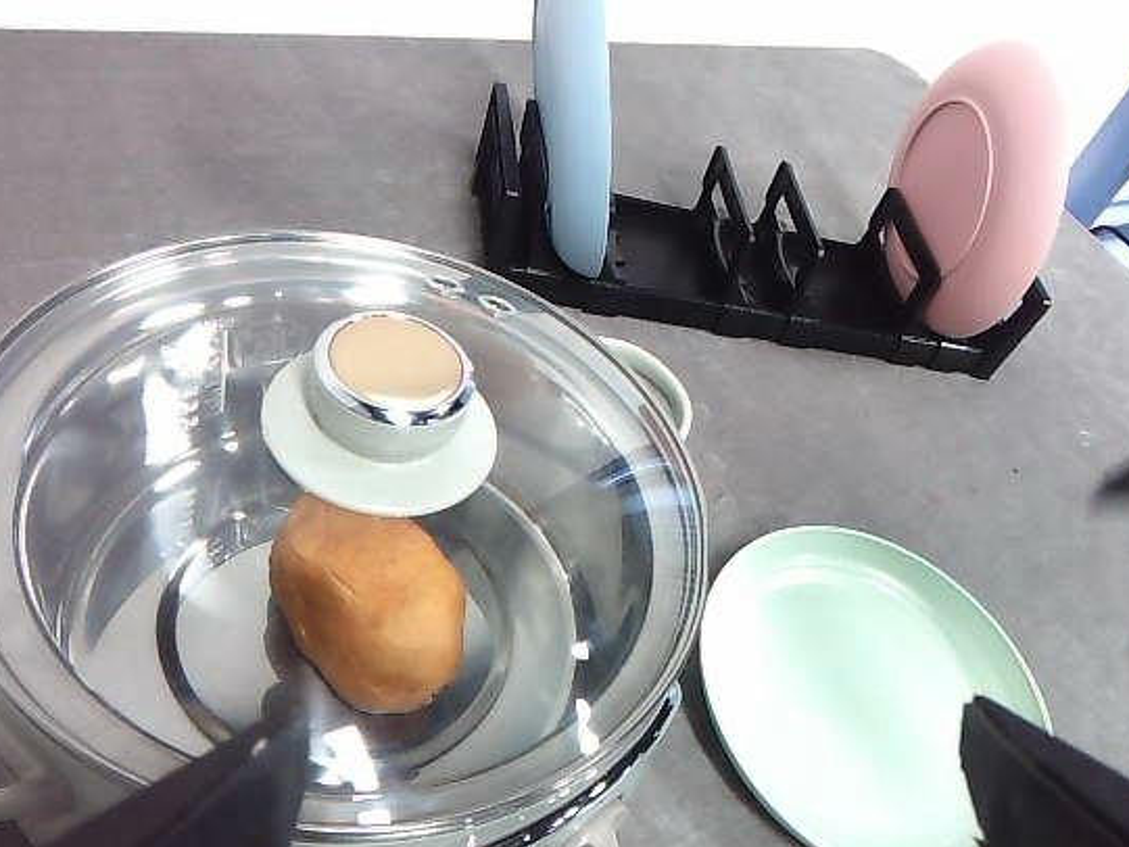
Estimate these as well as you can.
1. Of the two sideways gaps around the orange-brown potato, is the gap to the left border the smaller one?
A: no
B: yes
B
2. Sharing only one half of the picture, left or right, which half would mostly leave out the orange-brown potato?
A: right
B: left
A
